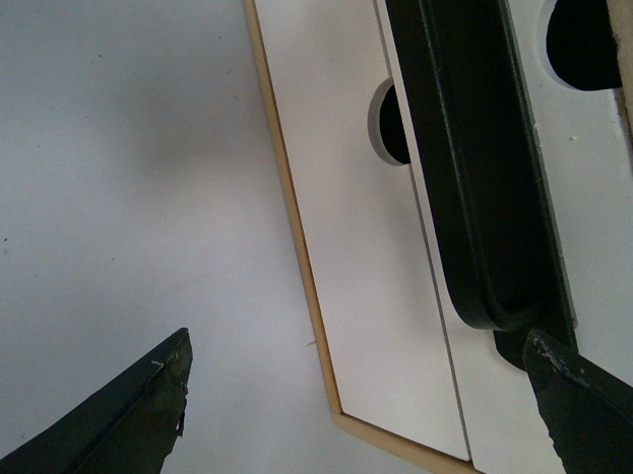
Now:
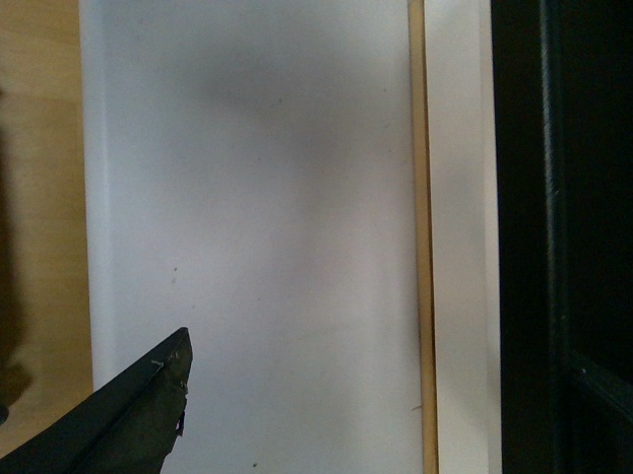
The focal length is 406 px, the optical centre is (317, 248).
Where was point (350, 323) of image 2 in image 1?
[221, 269]
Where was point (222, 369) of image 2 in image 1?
[81, 335]
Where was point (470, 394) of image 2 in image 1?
[347, 312]
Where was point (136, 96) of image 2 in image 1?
out of view
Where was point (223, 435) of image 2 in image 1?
hidden
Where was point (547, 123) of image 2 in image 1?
moved
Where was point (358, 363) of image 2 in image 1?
[237, 308]
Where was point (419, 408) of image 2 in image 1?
[313, 343]
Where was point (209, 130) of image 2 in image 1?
[18, 90]
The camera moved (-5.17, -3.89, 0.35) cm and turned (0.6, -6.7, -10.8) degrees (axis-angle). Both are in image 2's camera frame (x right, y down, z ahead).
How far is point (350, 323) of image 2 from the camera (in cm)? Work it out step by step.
In image 1: (221, 269)
Lens distortion: small
With the camera's turn undone = (221, 269) rotated by (-0.6, 6.7, 10.8) degrees = (267, 259)
Parallax in x = 267 - 350 = -83 px
Pixels from centre = 267 - 317 = -50 px
Depth = (focal length * move right - pixels from centre * move ahead) / parallax = (406 * (-5.17) - (-50) * 0.35) / (-83) = (-2099.02 - (-17.5)) / (-83) = -2081.52 / (-83) = 25.1 cm
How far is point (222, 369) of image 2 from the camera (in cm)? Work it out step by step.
In image 1: (81, 335)
Lens distortion: small
With the camera's turn undone = (81, 335) rotated by (-0.6, 6.7, 10.8) degrees = (129, 295)
Parallax in x = 129 - 222 = -93 px
Pixels from centre = 129 - 317 = -188 px
Depth = (focal length * move right - pixels from centre * move ahead) / parallax = (406 * (-5.17) - (-188) * 0.35) / (-93) = (-2099.02 - (-65.8)) / (-93) = -2033.22 / (-93) = 21.9 cm
